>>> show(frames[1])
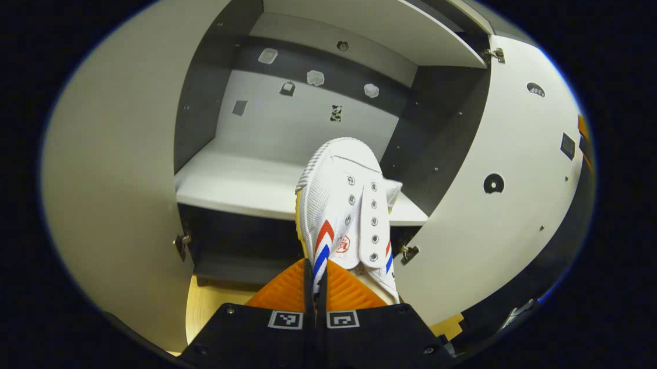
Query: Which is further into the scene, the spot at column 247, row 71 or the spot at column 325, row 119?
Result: spot at column 325, row 119
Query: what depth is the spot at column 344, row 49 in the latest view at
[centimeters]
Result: 45.5
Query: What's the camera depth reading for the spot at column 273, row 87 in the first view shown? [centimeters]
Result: 46.6
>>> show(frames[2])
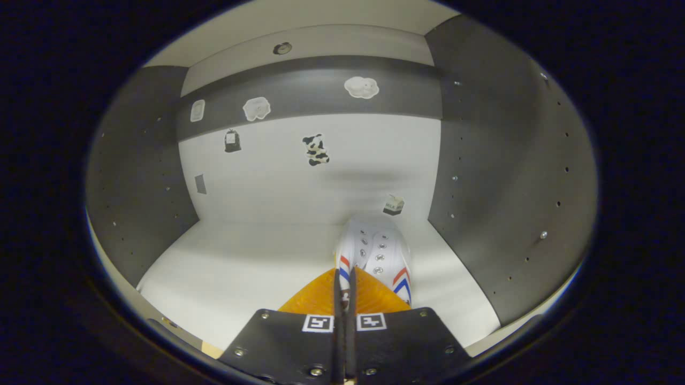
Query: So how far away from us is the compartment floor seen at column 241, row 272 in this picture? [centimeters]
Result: 17.8
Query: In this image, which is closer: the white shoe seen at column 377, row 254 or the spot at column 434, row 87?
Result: white shoe seen at column 377, row 254
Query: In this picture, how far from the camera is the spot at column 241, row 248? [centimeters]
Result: 22.5
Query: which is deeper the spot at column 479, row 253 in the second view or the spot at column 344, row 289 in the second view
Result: spot at column 479, row 253 in the second view
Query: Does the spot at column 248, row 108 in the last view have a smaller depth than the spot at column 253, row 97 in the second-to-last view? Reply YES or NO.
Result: YES
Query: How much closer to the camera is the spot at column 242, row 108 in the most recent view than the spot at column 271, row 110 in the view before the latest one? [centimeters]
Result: 30.6
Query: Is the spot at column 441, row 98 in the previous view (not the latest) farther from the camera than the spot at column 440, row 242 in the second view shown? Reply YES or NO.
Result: YES
